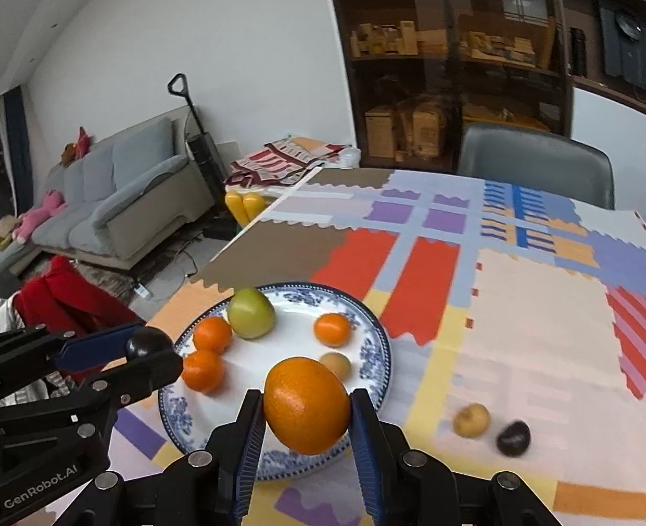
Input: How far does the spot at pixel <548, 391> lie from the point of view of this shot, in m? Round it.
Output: Around 0.21 m.
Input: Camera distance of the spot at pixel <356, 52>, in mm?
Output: 1084 mm from the camera.
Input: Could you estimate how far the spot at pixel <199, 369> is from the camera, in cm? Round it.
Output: 25 cm or so.
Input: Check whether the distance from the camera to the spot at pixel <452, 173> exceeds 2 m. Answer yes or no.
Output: no
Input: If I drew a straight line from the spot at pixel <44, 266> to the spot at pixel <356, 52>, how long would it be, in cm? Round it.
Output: The distance is about 343 cm.
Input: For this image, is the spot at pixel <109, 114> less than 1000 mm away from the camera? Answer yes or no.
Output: no
